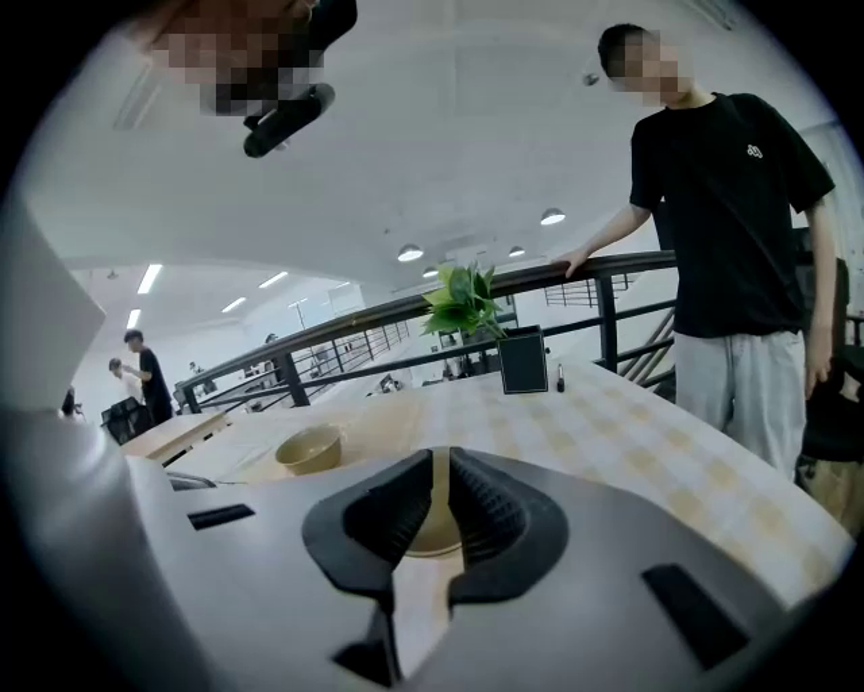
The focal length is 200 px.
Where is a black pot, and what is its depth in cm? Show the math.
Position in the image: (523, 361)
Edge pixels: (499, 363), (545, 358)
Size in the image = √((545 − 499)² + (363 − 358)²) = 46 px
Physical size ≈ 8.6 cm
Depth = focal length × physical size / size in the image = 200 × 8.6 / 46 = 37.4 cm
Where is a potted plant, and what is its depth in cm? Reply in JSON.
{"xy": [466, 304], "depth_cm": 34.5}
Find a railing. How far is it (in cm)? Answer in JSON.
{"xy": [608, 272], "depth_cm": 60.0}
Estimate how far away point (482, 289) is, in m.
0.33
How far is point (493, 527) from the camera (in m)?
0.06
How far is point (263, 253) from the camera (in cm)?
212.1
